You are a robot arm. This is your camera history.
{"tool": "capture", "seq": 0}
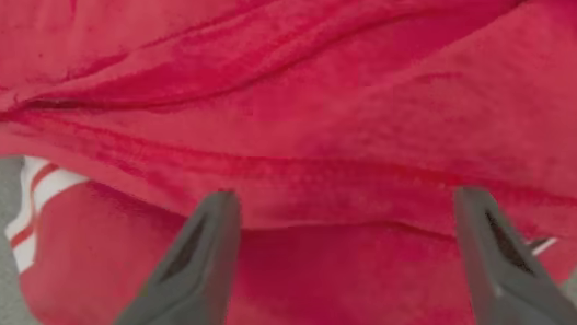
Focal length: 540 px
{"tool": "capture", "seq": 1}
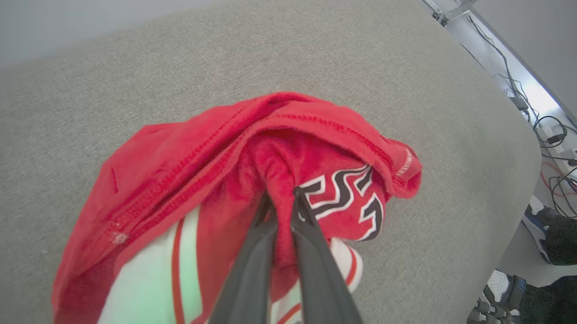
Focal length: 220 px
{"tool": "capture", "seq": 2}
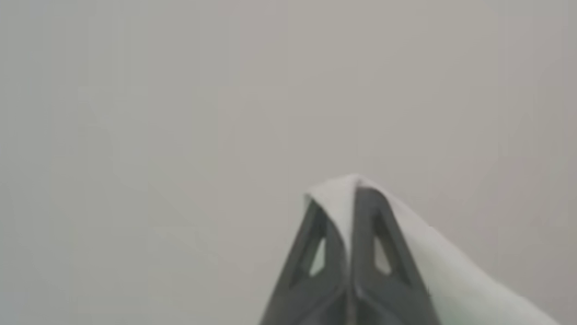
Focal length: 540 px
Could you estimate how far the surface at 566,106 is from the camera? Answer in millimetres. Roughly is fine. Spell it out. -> Four hundred two millimetres
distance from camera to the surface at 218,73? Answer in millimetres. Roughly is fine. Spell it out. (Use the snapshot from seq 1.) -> Two hundred thirty-one millimetres
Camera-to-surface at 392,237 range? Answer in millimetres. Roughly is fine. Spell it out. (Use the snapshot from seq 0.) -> One hundred thirty-five millimetres
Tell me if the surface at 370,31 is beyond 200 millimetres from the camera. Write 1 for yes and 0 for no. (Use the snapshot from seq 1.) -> 1
